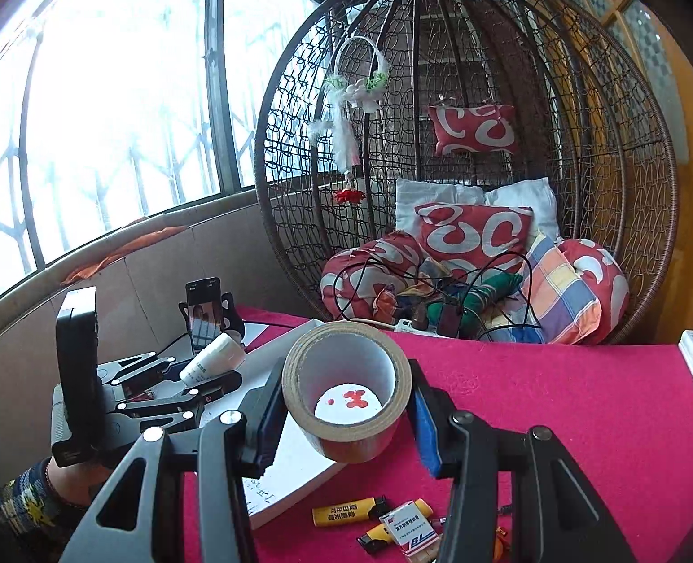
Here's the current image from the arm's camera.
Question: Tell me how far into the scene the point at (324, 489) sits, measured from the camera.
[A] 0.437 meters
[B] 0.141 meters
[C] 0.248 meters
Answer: C

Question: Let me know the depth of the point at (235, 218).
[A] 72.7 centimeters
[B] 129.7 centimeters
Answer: A

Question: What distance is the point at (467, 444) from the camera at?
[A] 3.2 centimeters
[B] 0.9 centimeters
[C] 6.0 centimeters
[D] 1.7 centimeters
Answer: C

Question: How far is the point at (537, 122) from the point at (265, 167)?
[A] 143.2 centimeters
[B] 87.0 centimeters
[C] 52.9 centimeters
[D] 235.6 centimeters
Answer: B

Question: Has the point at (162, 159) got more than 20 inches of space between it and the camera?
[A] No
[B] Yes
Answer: B

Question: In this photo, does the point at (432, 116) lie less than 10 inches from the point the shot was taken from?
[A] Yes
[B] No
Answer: B

